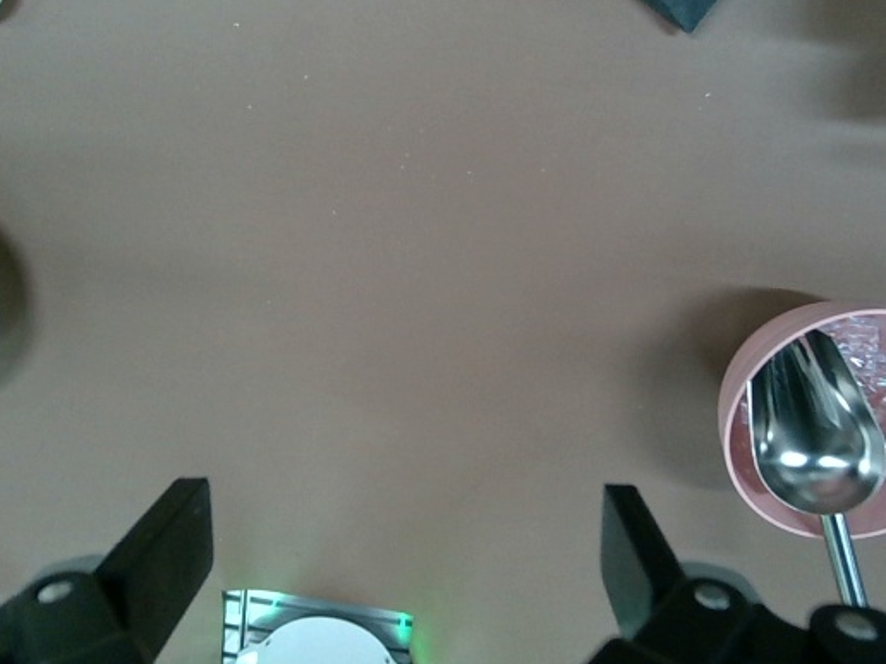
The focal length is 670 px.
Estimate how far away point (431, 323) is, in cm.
58.8
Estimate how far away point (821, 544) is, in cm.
63.9
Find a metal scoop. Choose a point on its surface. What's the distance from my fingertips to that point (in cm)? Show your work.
Where the fingertips would meet: pixel (412, 498), depth ~ 16.4 cm
Metal scoop: pixel (819, 446), depth ~ 52.0 cm
Forward = object depth - fingertip depth = 52.0 - 16.4 = 35.6 cm
Right of the fingertips ~ 29.8 cm
Down from the fingertips ~ 9.0 cm
Total distance = sqrt(forward**2 + right**2 + down**2) = sqrt(35.6**2 + 29.8**2 + 9.0**2) = 47.3 cm
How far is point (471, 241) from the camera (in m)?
0.564
